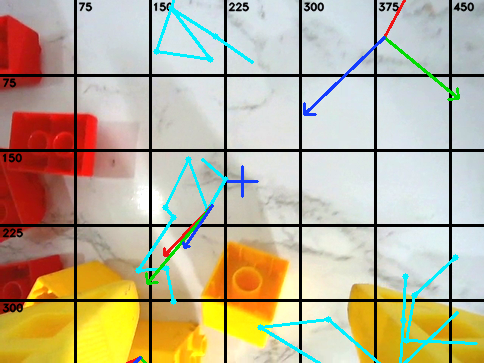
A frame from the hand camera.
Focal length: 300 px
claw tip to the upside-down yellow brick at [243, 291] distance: 34 millimetres.
